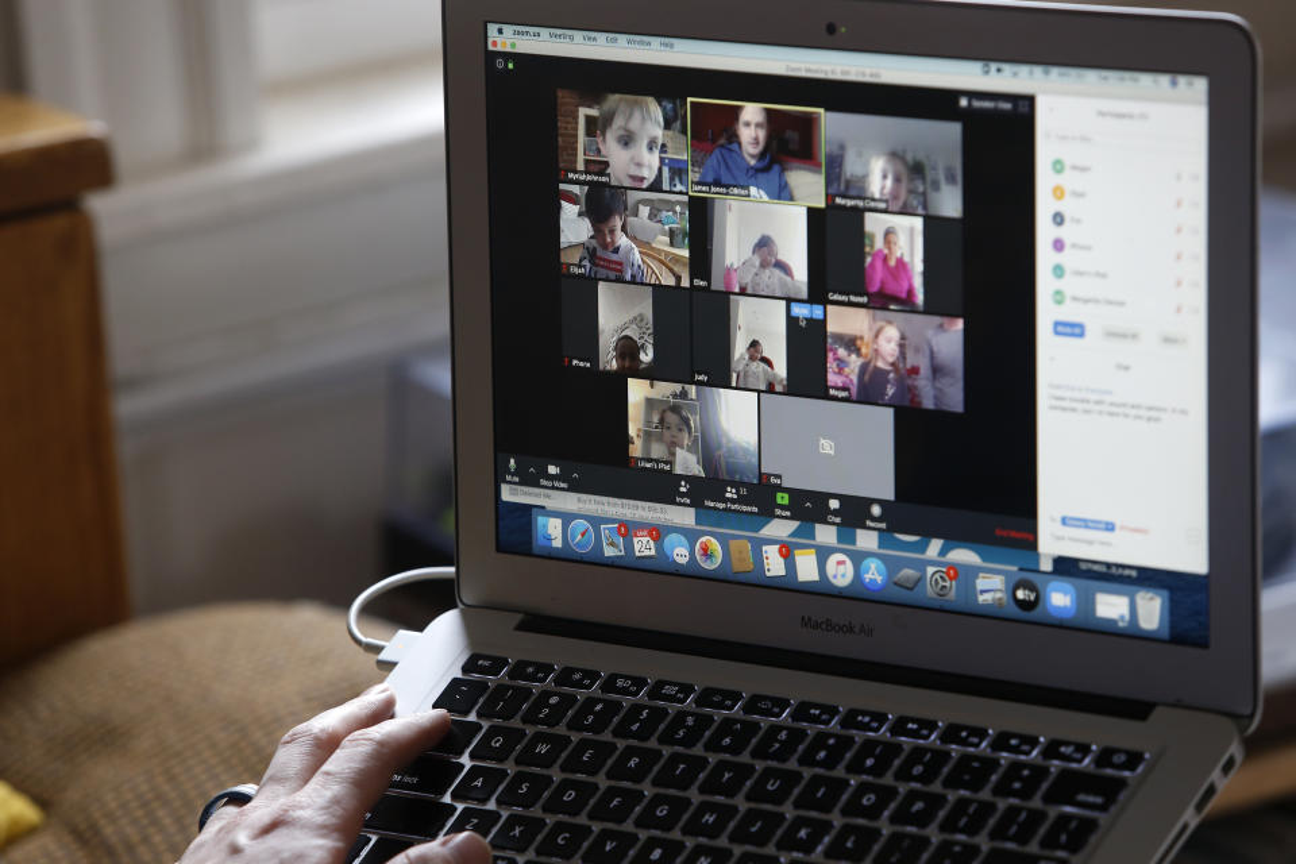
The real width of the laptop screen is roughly 0.248 metres.
